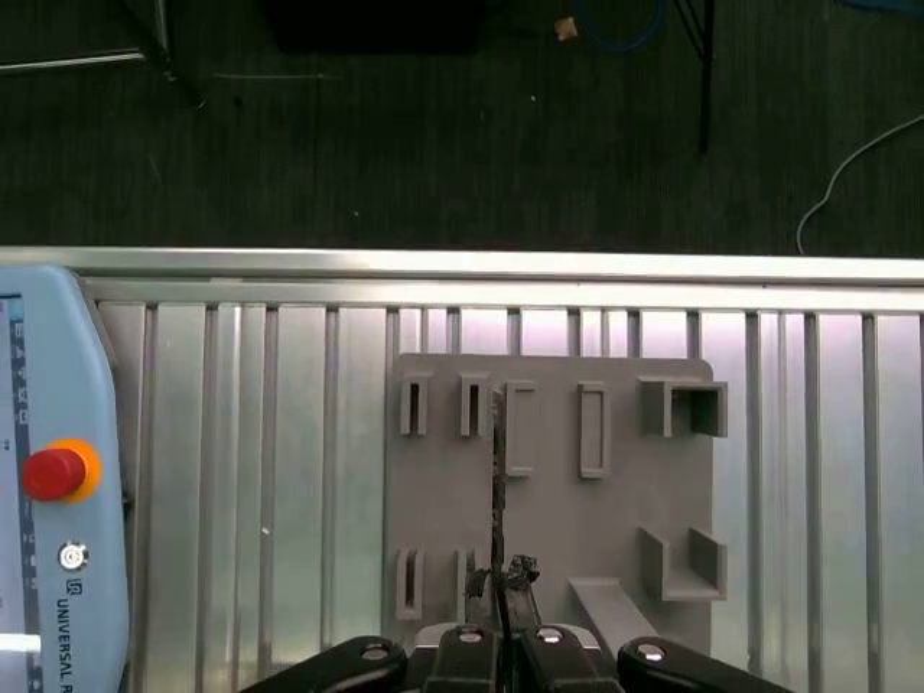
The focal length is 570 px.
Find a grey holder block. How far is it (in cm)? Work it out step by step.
Location: (698, 581)
Edges: (641, 565), (726, 565)
Apparent span = 726 − 641 = 85 px
Actual span ≈ 4.8 cm
Depth = focal length × actual span / apparent span = 570 × 4.8 / 85 = 32.2 cm
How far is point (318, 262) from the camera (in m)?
0.371
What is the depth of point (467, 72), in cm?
119.1
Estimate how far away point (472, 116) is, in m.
1.185
